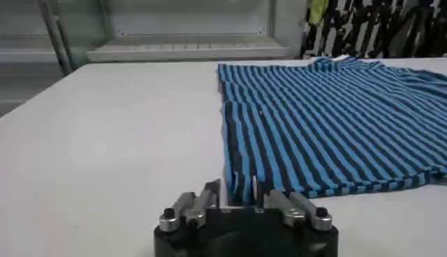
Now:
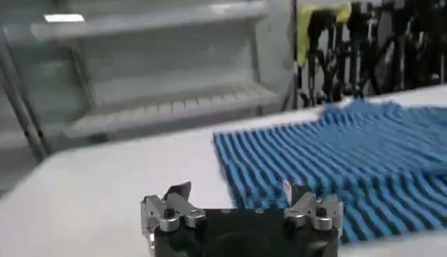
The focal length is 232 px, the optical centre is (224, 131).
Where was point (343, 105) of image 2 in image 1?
[336, 59]
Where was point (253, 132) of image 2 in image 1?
[250, 66]
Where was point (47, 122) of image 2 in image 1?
[74, 44]
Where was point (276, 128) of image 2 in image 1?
[271, 66]
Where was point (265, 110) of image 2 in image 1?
hidden
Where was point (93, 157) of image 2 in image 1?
[118, 69]
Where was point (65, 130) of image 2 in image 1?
[88, 54]
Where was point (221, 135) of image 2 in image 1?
[224, 65]
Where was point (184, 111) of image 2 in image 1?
[196, 52]
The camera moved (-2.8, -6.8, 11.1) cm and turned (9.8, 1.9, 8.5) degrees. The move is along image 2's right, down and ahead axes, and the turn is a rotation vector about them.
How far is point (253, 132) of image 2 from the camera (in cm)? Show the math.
Same point in image 1: (250, 66)
Lens distortion: small
Without the rotation = (250, 66) rotated by (-9.8, -1.9, -8.5) degrees = (235, 105)
Shift in y = 105 - 132 = -27 px
Pixels from centre = 105 - 131 = -26 px
Depth = (focal length * move down - pixels from centre * move ahead) / shift = (232 * (-6.8) - (-26) * 11.1) / (-27) = (-1577.6 - (-288.6)) / (-27) = -1289 / (-27) = 47.7 cm
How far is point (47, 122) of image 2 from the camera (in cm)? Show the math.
Same point in image 1: (74, 44)
Lens distortion: small
Without the rotation = (74, 44) rotated by (-9.8, -1.9, -8.5) degrees = (61, 108)
Shift in x = 61 - 47 = 14 px
Pixels from centre = 61 - 224 = -163 px
Depth = (focal length * move right - pixels from centre * move ahead) / shift = (232 * (-2.8) - (-163) * 11.1) / 14 = (-649.6 - (-1809.3)) / 14 = 1159.7 / 14 = 82.8 cm
